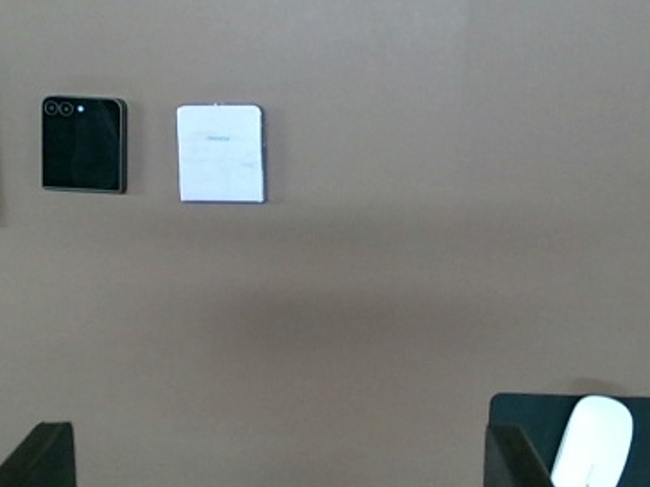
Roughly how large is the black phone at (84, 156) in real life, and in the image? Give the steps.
Actual span ≈ 8.3 cm
Opposite edges: (84, 97), (84, 190)
Span in pixels = 190 - 97 = 93 px
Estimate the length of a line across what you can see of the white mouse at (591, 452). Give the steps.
Actual span ≈ 6.2 cm
Opposite edges: (560, 443), (625, 463)
Span in pixels = sqrt((625 - 560)^2 + (463 - 443)^2) = 68 px
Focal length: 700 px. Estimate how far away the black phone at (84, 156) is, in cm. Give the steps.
Depth = focal length * actual span / span in pixels = 700 * 8.3 / 93 = 62.5 cm
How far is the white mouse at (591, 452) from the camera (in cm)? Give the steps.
Depth = focal length * actual span / span in pixels = 700 * 6.2 / 68 = 63.8 cm
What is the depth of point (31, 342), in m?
0.66
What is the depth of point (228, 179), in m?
0.61
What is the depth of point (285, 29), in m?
0.60
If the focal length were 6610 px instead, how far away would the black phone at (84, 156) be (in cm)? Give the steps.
Depth = focal length * actual span / span in pixels = 6610 * 8.3 / 93 = 589.9 cm
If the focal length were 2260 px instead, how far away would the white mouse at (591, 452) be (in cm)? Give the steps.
Depth = focal length * actual span / span in pixels = 2260 * 6.2 / 68 = 206.1 cm
